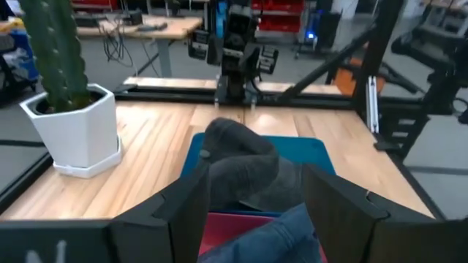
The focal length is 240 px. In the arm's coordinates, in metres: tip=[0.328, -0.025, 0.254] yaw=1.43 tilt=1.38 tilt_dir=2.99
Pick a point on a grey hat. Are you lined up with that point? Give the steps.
Grey hat: pixel (248, 172)
Going straight down, the gripper lands: below the picture
Error right in the picture ≈ 0.014 m
Error up in the picture ≈ 0.179 m
Picture right, in the arm's axes = (cos(yaw), sin(yaw)) = (cos(1.43), sin(1.43)) = (0.140, 0.990)
Picture up, in the arm's axes = (-sin(yaw), cos(yaw)) = (-0.990, 0.140)
Move = error right * picture right + error up * picture up = 0.014 * (0.140, 0.990) + 0.179 * (-0.990, 0.140) = (-0.175, 0.039) m
Target = tip + move = (0.328, -0.025) + (-0.175, 0.039) = (0.153, 0.014) m
Distance to move = sqrt((-0.175)^2 + 0.039^2) = 0.179 m
Lined up (within 0.02 m)? 0.179 >= 0.02, so no
